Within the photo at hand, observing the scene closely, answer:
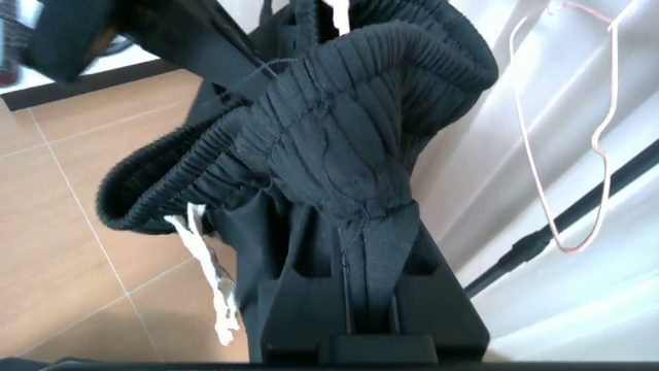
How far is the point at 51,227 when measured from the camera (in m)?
1.146

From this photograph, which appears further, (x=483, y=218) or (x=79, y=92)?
(x=79, y=92)

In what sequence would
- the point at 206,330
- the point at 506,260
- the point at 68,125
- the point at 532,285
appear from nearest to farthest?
1. the point at 506,260
2. the point at 532,285
3. the point at 206,330
4. the point at 68,125

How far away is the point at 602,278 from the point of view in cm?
69.3

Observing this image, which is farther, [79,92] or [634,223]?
[79,92]

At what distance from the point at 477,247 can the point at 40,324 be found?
1293mm

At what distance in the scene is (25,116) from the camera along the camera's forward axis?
1.392 metres

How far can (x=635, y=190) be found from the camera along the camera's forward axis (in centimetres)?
60.6

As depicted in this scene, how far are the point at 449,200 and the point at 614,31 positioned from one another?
522 mm

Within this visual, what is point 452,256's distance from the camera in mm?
1021

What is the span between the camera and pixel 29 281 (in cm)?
102.8

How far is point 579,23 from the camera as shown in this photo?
55.4cm

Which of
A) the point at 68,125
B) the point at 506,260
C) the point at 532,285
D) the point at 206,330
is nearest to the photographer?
the point at 506,260

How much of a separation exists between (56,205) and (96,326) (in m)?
0.493

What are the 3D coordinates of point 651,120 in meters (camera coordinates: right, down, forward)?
(0.525, -0.108, 0.527)

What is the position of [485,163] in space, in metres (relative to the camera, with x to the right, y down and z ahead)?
(0.398, -0.059, 0.826)

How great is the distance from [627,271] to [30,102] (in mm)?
2109

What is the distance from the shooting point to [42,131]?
1372 millimetres

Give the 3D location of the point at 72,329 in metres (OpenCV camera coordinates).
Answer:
(-0.771, 0.432, 0.986)

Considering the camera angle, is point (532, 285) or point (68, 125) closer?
point (532, 285)

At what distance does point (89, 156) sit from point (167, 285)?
68.0 cm

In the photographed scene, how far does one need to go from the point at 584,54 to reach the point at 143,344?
133.6 centimetres

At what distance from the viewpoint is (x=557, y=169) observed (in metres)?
0.661
